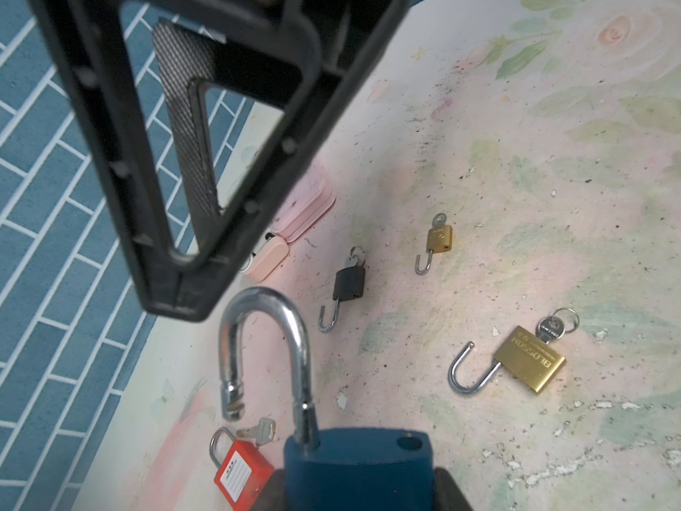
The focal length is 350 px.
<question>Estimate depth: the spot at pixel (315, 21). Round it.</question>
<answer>7 centimeters</answer>
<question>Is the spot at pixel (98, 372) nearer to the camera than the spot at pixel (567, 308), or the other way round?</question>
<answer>the spot at pixel (567, 308)</answer>
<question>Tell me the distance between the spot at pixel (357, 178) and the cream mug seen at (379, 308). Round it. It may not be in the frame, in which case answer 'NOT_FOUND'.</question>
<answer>NOT_FOUND</answer>
